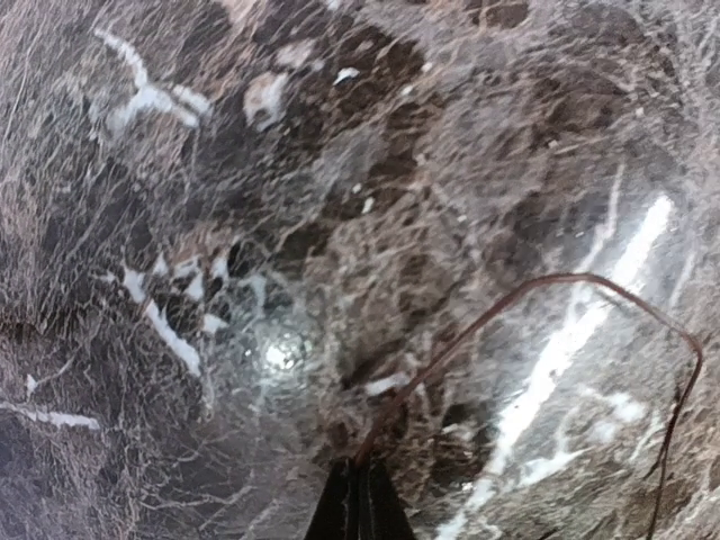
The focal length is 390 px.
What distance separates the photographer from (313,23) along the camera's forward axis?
0.302 feet

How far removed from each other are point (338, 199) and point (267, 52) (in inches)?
1.89

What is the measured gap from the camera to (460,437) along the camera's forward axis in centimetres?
9.5

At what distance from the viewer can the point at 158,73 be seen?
9.9cm

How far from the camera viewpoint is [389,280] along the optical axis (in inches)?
3.72

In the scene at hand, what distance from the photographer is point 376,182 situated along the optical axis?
93 mm

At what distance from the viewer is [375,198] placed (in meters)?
0.09

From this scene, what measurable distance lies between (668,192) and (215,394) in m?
0.14

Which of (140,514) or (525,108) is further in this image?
(140,514)

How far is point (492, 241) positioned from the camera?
0.297ft

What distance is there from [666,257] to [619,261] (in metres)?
0.02

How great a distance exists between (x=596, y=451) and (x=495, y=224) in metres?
0.07

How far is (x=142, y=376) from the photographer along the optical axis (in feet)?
0.35

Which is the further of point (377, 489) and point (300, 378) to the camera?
point (300, 378)

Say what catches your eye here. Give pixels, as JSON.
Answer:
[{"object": "thin black cable", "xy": [529, 287]}]

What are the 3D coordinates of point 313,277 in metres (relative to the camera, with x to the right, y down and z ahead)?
(-0.009, 0.001, 0.097)

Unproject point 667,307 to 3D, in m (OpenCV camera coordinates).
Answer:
(0.091, 0.010, 0.084)
